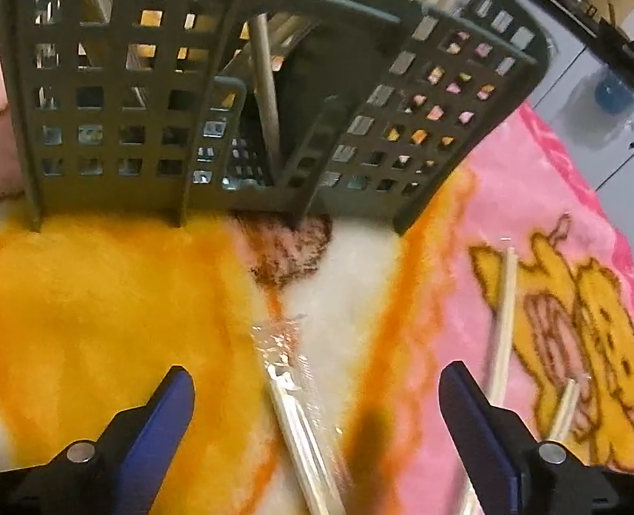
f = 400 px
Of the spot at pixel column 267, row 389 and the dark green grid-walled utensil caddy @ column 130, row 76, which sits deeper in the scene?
the spot at pixel column 267, row 389
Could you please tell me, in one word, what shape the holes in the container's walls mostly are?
Square
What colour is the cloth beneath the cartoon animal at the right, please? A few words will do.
Mostly pink
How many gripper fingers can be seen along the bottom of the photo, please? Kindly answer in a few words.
Two gripper fingers
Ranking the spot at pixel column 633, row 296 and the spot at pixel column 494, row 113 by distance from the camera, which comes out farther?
the spot at pixel column 633, row 296
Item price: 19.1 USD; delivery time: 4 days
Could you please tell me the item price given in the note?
The item price is 19.1 USD.
